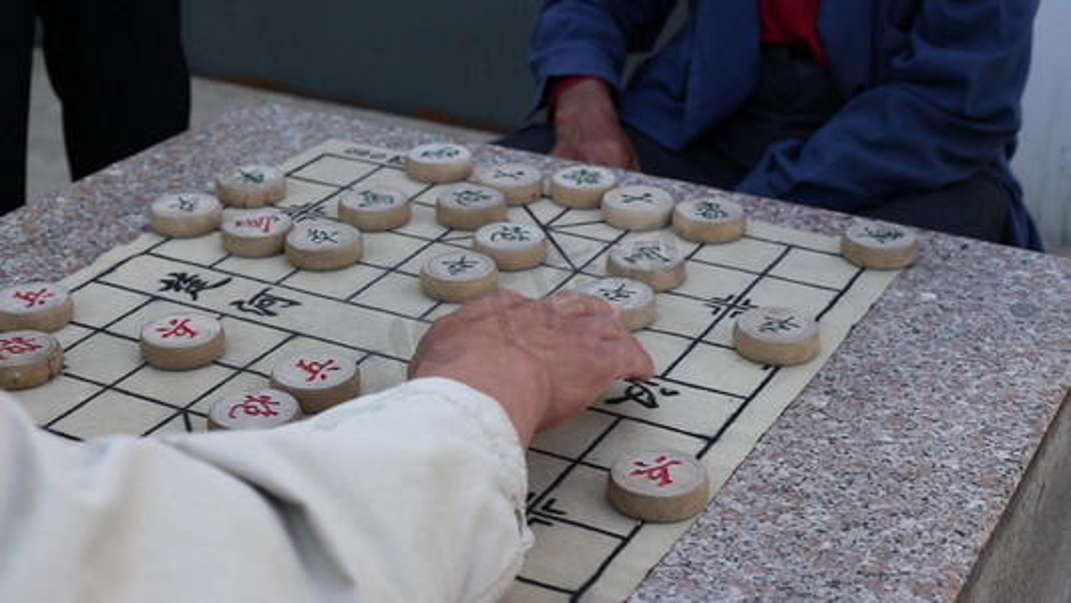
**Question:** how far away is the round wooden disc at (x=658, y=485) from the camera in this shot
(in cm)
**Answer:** 112 centimetres

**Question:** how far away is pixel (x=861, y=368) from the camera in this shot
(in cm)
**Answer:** 125 centimetres

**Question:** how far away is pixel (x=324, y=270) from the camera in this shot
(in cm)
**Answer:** 138 centimetres

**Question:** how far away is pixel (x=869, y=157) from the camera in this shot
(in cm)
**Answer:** 165 centimetres

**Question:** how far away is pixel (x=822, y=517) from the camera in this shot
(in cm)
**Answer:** 112 centimetres

